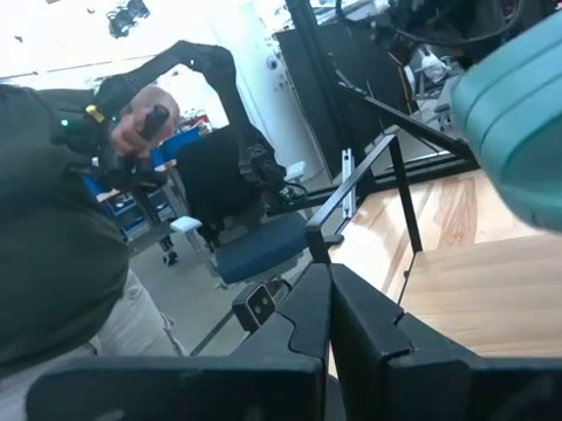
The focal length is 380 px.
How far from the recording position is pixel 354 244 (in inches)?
23.72

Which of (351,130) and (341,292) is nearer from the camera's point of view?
(341,292)

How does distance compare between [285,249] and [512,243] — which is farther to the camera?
[285,249]

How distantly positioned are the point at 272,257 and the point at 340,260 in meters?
0.883

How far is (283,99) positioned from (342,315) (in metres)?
3.687

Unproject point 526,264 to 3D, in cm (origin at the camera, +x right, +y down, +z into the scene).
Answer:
(20.9, 4.6, 31.4)

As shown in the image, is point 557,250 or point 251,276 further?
point 251,276

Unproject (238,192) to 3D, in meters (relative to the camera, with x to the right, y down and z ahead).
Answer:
(-0.201, -0.085, 1.805)

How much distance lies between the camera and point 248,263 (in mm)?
1510

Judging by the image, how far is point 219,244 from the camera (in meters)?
1.865

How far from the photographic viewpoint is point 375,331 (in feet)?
0.215

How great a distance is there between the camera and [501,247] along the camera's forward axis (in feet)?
1.155

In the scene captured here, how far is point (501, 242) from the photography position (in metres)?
0.358

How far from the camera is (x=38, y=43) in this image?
117.45 inches

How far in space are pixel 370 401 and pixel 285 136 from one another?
3.657 meters

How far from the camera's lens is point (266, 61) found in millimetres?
3544
